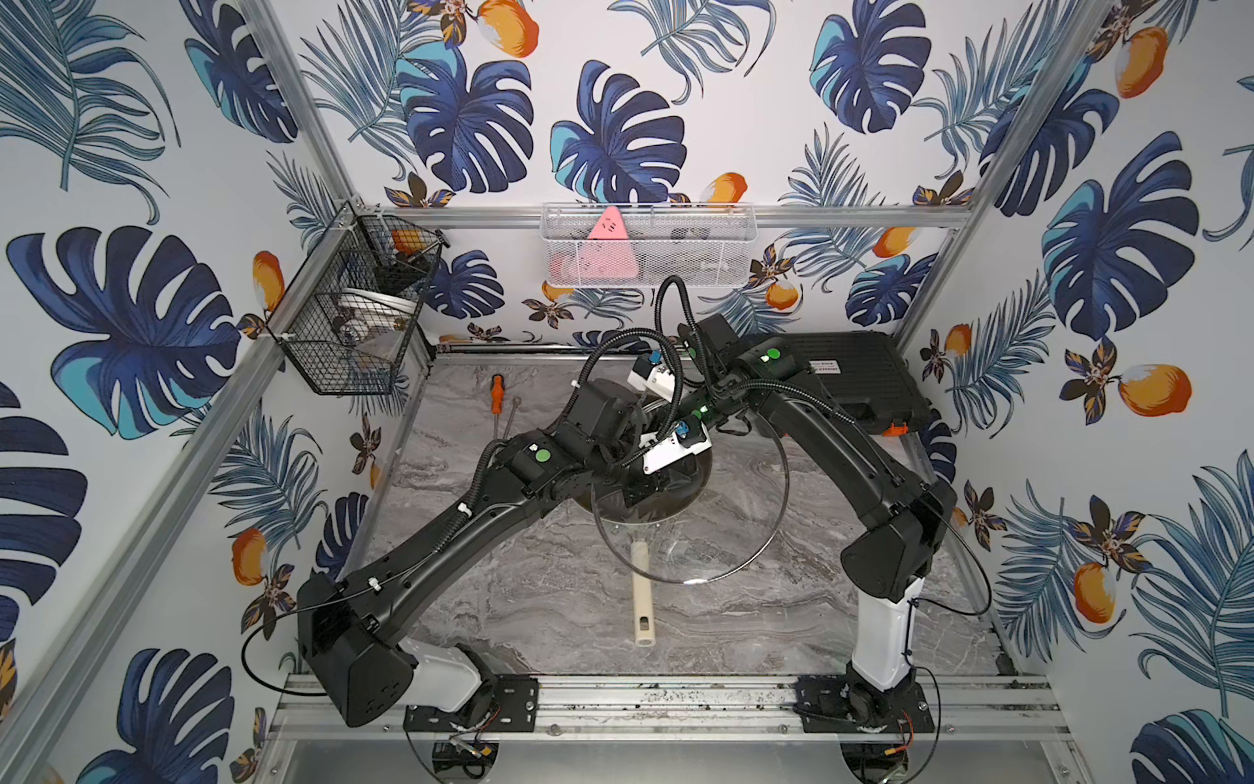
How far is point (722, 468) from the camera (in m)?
1.04
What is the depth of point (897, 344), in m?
1.19
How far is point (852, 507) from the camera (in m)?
0.53
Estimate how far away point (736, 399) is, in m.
0.57
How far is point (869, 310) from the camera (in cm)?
116.5
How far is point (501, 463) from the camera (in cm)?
50.8
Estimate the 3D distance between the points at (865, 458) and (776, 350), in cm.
15.6
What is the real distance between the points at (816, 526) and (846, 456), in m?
0.49
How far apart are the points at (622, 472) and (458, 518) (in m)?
0.21
